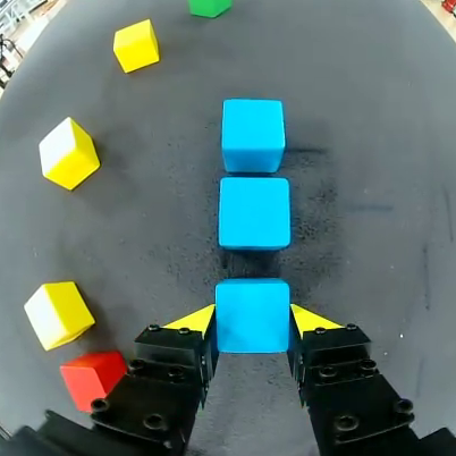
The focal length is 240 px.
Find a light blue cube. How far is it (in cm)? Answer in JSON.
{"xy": [252, 124], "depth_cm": 10.7}
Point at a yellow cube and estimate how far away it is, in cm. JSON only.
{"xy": [74, 317], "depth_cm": 9.5}
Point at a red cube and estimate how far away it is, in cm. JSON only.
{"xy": [91, 376], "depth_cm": 7.8}
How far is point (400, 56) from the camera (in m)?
0.160
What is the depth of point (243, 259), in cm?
12.2
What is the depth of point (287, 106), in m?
0.140
